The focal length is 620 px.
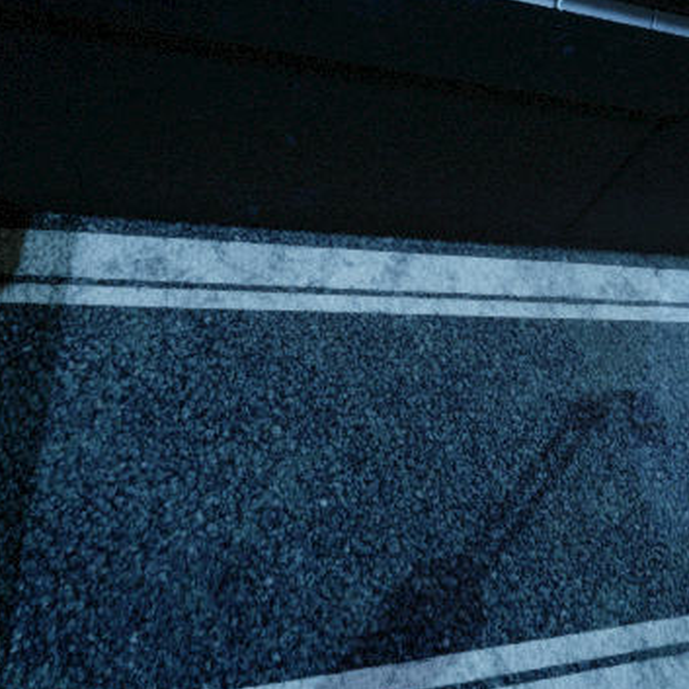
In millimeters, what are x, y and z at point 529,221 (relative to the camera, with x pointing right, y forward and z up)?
(1942, 6232, 1299)

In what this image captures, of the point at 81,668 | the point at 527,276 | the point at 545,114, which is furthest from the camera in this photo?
the point at 527,276

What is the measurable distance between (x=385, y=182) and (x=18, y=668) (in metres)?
4.29

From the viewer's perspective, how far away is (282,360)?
5.56 meters

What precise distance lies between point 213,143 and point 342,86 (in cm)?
116

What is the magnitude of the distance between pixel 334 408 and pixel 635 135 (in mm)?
3557

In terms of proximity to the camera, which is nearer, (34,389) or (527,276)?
(34,389)

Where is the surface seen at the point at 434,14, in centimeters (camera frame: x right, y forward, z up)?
(56, 365, 208)

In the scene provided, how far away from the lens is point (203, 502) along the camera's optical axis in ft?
16.3

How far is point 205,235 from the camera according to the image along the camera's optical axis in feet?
19.4

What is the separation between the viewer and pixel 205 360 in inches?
213

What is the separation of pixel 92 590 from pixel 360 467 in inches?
79.5

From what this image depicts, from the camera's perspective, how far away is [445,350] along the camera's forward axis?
19.5ft

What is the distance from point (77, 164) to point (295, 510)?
10.5 feet

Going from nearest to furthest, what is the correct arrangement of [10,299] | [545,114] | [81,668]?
[81,668], [545,114], [10,299]

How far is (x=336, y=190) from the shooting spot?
556 cm

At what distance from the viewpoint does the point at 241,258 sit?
5880mm

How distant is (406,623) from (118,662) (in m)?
1.95

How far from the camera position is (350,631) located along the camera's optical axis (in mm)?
4822

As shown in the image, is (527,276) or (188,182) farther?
(527,276)

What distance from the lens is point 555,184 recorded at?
18.6ft

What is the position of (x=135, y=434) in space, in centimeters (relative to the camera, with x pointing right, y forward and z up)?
(-155, 506, -63)

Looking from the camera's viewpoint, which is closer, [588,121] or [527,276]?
[588,121]
